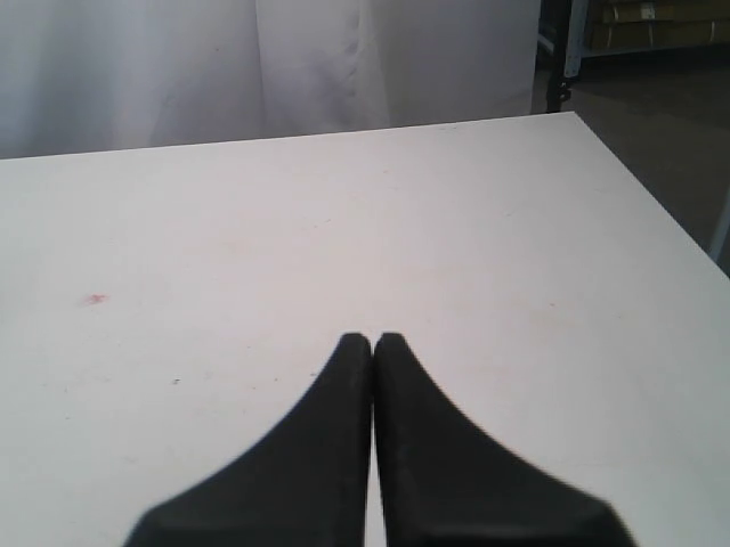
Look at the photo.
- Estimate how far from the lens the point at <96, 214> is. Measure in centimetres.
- 55.1 cm
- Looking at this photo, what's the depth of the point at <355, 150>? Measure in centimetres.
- 63.5 cm
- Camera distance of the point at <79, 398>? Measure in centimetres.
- 35.9 cm
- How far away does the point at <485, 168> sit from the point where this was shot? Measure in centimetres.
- 57.8 cm
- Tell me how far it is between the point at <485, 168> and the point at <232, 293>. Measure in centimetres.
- 29.2 cm
